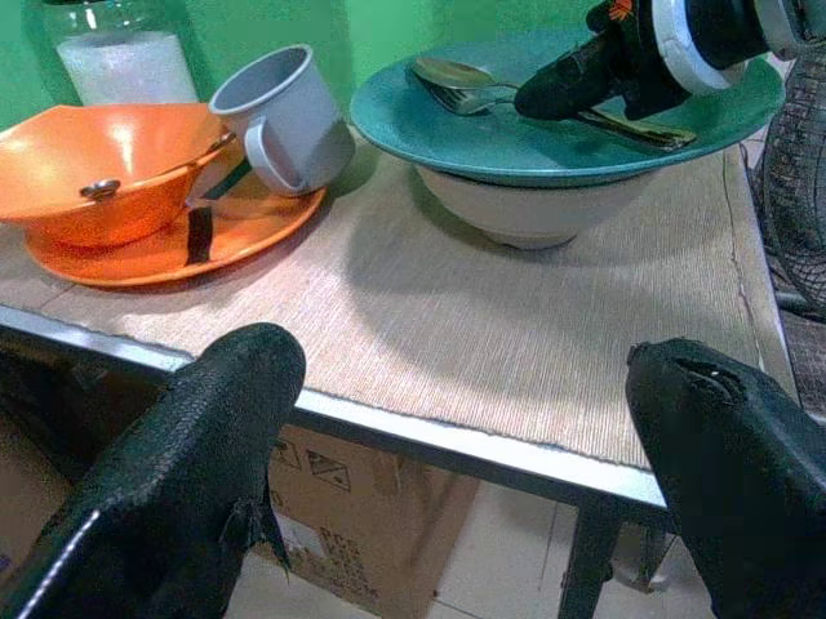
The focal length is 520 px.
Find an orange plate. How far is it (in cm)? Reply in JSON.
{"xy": [251, 218], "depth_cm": 35.6}
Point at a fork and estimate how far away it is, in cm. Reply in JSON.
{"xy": [460, 102], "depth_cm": 32.9}
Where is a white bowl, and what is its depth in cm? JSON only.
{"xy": [520, 218], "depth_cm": 25.4}
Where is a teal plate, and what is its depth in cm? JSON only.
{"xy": [500, 147], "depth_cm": 29.9}
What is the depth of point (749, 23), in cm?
18.8
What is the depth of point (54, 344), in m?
0.28
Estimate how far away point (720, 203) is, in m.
0.33
